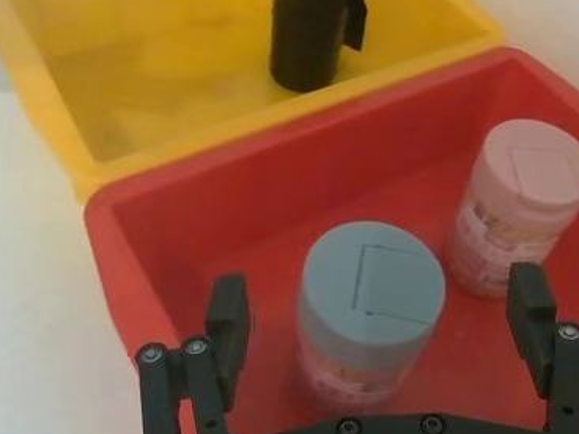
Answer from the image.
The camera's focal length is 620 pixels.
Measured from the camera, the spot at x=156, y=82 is 37.4 centimetres away.
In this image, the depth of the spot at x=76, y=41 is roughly 37.4 centimetres.
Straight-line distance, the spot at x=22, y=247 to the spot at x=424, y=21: 24.8 centimetres.
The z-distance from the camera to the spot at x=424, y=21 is 35.7 centimetres.
